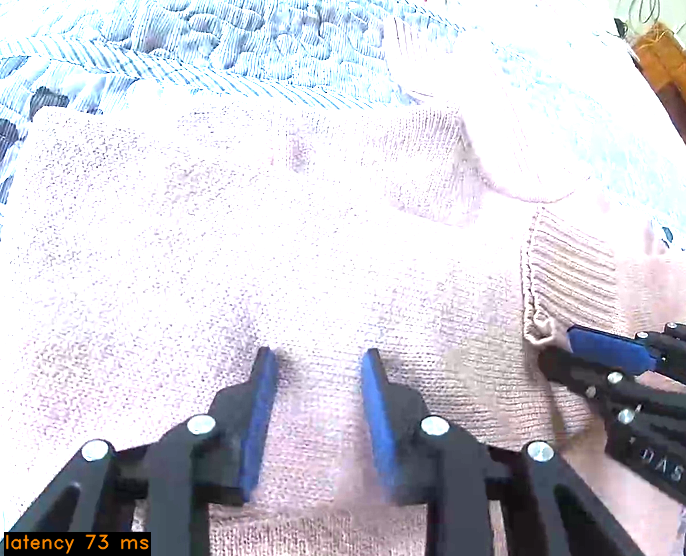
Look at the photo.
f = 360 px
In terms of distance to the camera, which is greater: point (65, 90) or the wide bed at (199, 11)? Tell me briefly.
The wide bed at (199, 11) is farther.
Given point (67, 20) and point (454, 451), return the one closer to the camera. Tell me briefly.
Point (454, 451).
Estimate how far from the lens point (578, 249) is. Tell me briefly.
That's 18.7 centimetres.
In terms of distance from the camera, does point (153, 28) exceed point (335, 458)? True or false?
True
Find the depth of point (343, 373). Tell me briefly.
The depth is 12.3 centimetres.
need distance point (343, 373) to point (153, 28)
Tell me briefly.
I'd say 20.2 centimetres.
